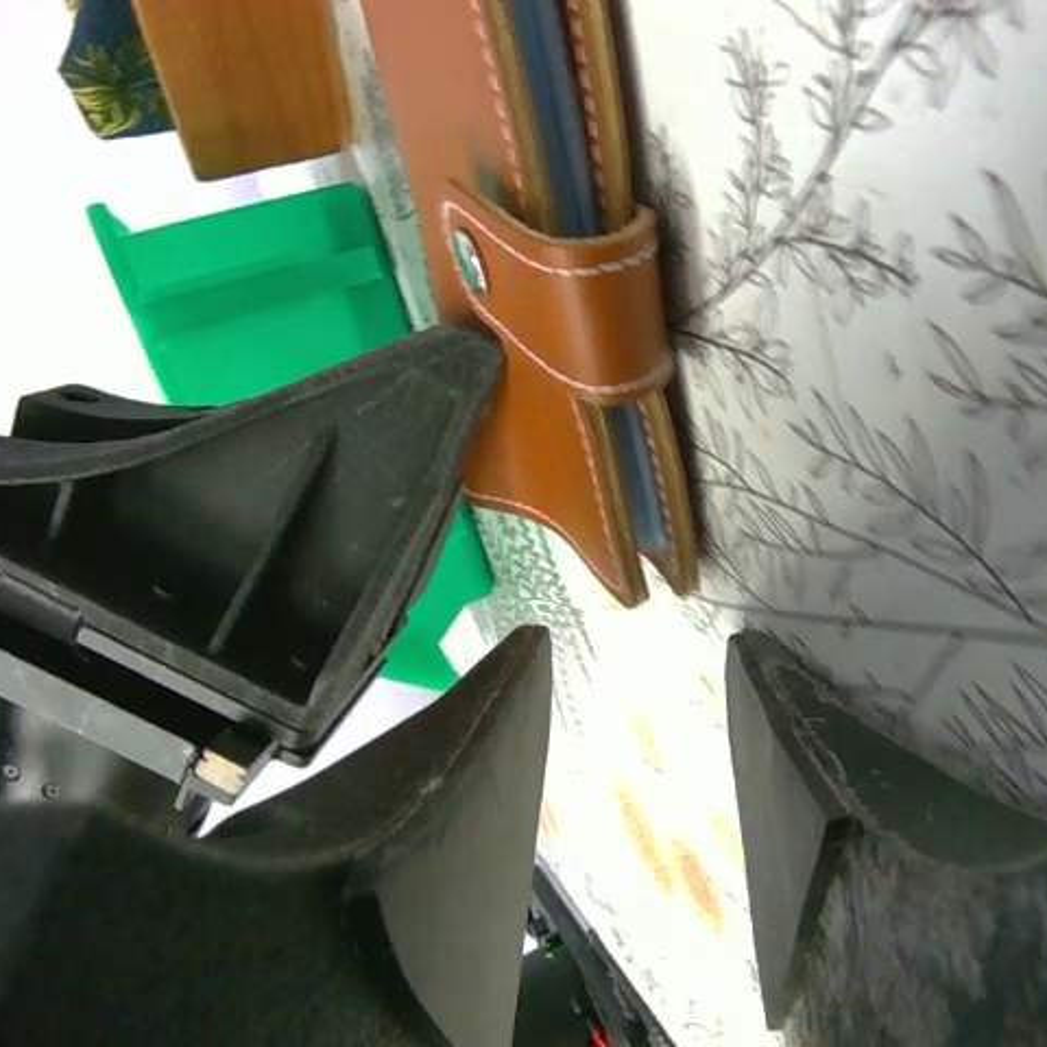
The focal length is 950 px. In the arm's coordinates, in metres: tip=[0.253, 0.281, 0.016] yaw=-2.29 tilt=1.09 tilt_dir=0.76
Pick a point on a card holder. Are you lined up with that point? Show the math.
Card holder: pixel (498, 66)
Where the gripper would land, going straight down: (727, 613)
Gap right in the image ≈ -0.035 m
Gap up in the image ≈ 0.077 m
Image right, in the arm's axes = (cos(yaw), sin(yaw)) = (cos(-2.29), sin(-2.29)) = (-0.659, -0.752)
Image up, in the arm's axes = (-sin(yaw), cos(yaw)) = (0.752, -0.659)
Move = gap right × image right + gap up × image up = -0.035 × (-0.659, -0.752) + 0.077 × (0.752, -0.659) = (0.081, -0.024) m
Target = tip + move = (0.253, 0.281) + (0.081, -0.024) = (0.334, 0.257) m
Distance to move = √(0.081² + (-0.024)²) = 0.084 m
Lined up (within 0.02 m)? 0.084 ≥ 0.02, so no
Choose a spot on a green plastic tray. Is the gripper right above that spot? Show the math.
Green plastic tray: pixel (254, 284)
Where the gripper would land, going straight down: (727, 613)
Gap right in the image ≈ -0.197 m
Gap up in the image ≈ -0.029 m, ignoring height (the point only appears above the landing spot because of the viewpoint)
Image right, in the arm's axes = (cos(yaw), sin(yaw)) = (cos(-2.29), sin(-2.29)) = (-0.659, -0.752)
Image up, in the arm's axes = (-sin(yaw), cos(yaw)) = (0.752, -0.659)
Move = gap right × image right + gap up × image up = -0.197 × (-0.659, -0.752) + (-0.029) × (0.752, -0.659) = (0.108, 0.167) m
Target = tip + move = (0.253, 0.281) + (0.108, 0.167) = (0.361, 0.448) m
Distance to move = √(0.108² + 0.167²) = 0.199 m
Lined up (within 0.02 m)? 0.199 ≥ 0.02, so no
